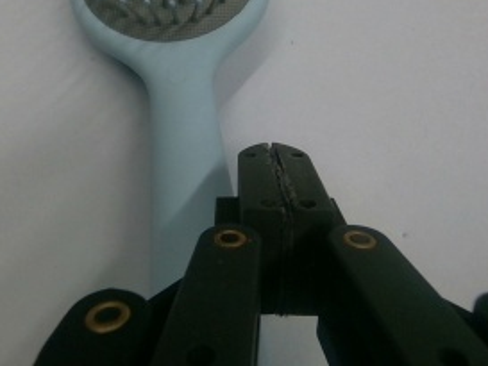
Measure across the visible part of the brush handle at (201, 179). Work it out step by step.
Physical size ≈ 1.8 cm
Edge pixels: (154, 181), (229, 178)
Size in the image = √((229 - 154)² + (181 - 178)²) = 75 px
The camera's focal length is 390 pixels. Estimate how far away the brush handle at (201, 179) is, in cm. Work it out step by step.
Depth = focal length × physical size / size in the image = 390 × 1.8 / 75 = 9.4 cm
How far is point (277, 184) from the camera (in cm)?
8.5
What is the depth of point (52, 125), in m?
0.136
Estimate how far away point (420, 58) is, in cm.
15.5
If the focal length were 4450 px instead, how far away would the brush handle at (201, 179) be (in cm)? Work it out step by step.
Depth = focal length × physical size / size in the image = 4450 × 1.8 / 75 = 106.8 cm
